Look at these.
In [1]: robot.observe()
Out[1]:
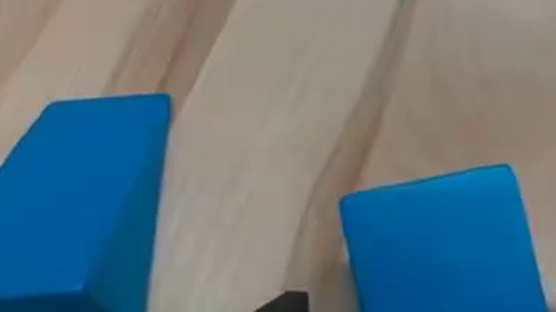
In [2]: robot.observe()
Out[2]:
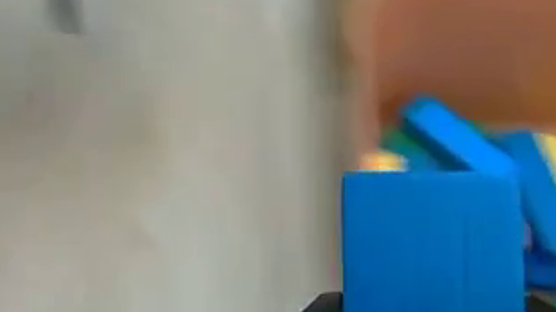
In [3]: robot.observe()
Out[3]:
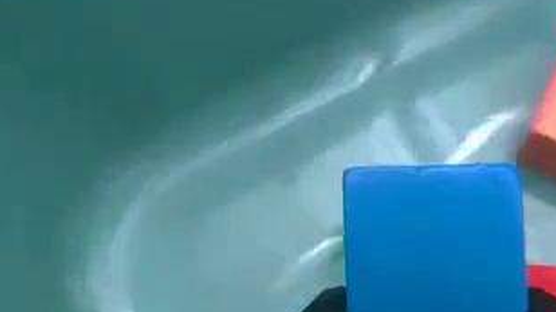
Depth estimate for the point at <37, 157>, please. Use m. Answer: 0.162 meters.
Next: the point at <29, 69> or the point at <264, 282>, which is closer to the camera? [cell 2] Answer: The point at <264, 282>.
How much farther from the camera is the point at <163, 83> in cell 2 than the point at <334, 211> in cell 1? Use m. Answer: 0.283 meters.
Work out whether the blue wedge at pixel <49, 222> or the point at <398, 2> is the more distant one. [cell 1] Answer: The point at <398, 2>.
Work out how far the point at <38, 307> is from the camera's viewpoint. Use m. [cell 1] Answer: 0.102 meters.
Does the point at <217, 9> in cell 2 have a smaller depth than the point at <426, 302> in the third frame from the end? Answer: No.
